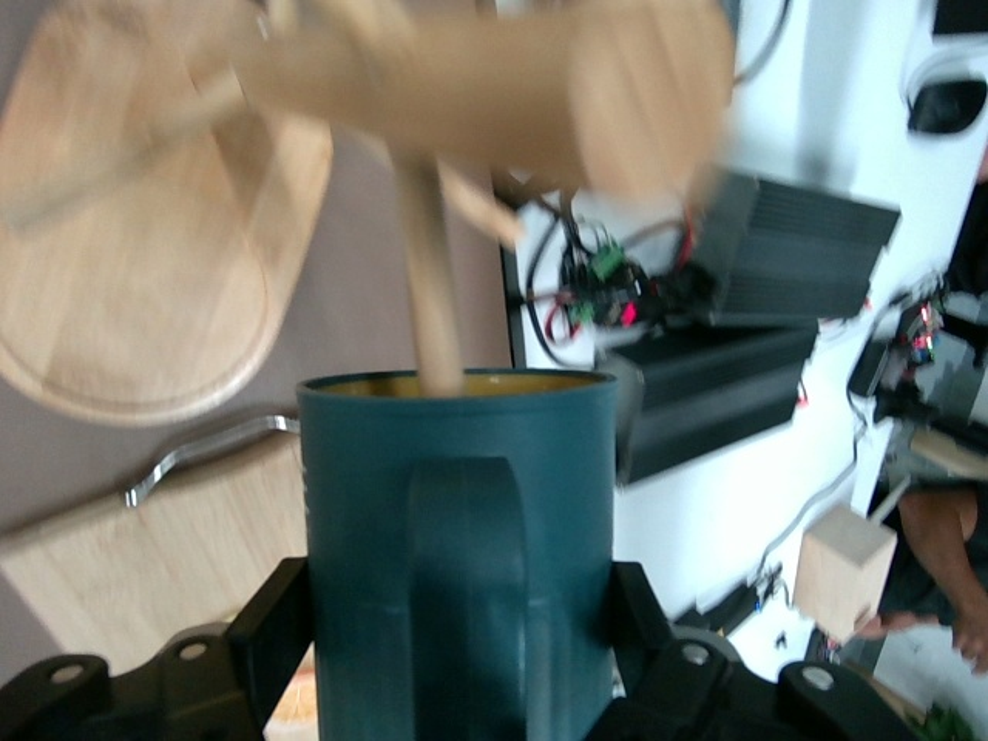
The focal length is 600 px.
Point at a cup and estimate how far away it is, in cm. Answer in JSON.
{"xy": [459, 527], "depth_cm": 9.6}
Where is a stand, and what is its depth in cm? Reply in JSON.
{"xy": [434, 263], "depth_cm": 11.9}
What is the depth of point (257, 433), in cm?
36.6
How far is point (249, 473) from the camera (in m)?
0.36
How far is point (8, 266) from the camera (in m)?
0.27
